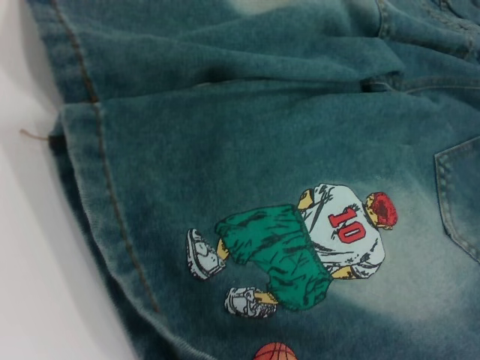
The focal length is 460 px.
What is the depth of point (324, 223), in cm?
25.6
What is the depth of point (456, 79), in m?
0.380
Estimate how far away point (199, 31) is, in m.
0.261
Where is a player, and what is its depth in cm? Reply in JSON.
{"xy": [320, 240], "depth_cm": 25.0}
